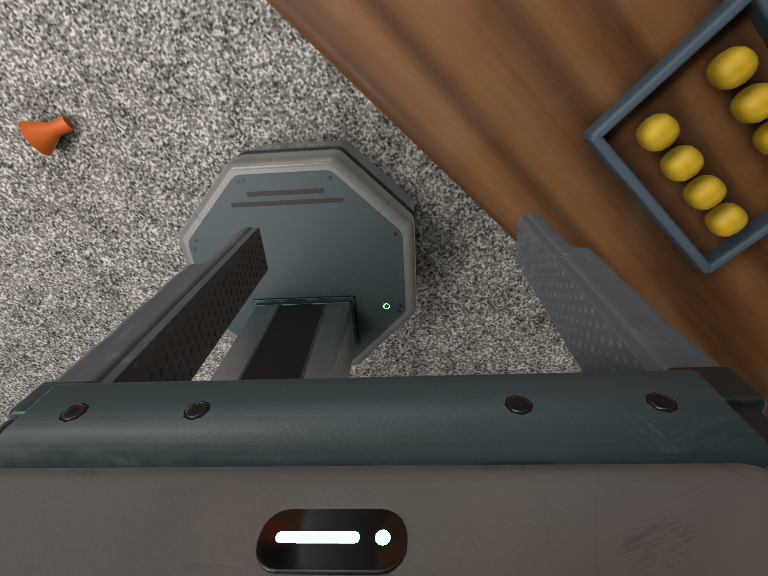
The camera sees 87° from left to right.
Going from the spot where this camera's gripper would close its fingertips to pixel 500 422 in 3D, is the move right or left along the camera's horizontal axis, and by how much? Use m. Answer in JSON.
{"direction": "right", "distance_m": 0.018}

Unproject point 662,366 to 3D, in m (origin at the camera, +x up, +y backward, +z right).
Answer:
(-0.018, -0.093, 0.064)

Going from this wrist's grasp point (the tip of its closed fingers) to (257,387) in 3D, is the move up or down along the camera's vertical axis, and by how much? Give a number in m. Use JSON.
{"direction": "down", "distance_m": 0.043}

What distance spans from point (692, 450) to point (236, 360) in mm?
815

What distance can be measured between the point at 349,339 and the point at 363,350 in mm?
139

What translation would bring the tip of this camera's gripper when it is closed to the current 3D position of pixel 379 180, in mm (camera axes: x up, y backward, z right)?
(229, -740, -12)

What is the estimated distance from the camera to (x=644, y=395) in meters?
0.071

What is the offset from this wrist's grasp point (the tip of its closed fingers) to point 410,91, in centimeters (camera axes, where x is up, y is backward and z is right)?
(12.0, -8.7, 1.7)

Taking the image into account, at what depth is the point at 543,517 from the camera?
0.052 metres

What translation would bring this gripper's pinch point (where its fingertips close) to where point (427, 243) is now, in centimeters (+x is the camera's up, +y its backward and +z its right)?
(10.8, -97.9, 12.6)

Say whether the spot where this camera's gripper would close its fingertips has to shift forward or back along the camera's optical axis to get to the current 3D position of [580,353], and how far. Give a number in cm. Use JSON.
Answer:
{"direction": "back", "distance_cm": 7.9}

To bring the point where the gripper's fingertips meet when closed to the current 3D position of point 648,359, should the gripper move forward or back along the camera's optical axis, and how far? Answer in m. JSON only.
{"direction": "back", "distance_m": 0.111}

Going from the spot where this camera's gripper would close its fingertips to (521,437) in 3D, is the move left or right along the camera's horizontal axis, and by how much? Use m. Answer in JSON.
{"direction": "right", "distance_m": 0.020}

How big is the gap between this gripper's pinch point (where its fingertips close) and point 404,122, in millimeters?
142

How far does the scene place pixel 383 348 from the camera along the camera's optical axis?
1370 mm

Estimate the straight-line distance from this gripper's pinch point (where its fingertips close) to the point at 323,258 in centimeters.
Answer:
74.5

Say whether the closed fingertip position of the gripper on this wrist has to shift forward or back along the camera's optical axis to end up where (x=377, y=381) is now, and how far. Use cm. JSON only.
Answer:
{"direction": "back", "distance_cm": 12.8}

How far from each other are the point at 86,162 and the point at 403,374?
114.3 centimetres

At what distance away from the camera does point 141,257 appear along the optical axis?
4.091 ft

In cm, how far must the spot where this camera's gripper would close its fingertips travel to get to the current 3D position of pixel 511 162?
16.3
